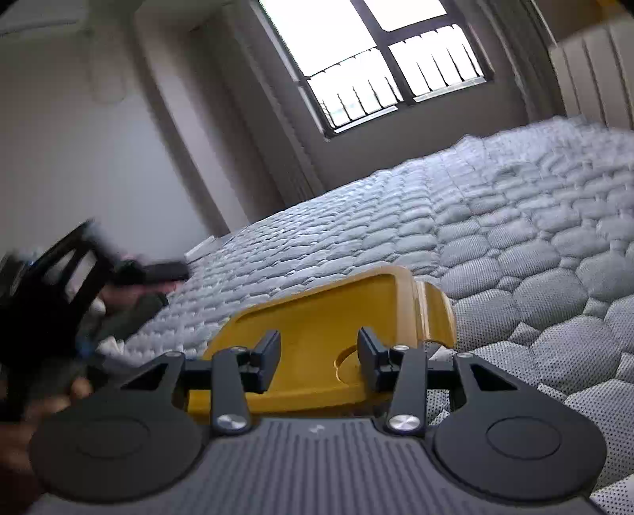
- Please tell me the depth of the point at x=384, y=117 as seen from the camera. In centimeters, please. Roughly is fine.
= 183
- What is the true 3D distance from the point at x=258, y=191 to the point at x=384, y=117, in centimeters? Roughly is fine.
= 107
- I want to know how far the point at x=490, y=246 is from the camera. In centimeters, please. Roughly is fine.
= 32
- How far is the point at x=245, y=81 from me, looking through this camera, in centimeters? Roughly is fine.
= 192
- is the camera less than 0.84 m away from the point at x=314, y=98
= No
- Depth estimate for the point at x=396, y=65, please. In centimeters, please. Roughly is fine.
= 167
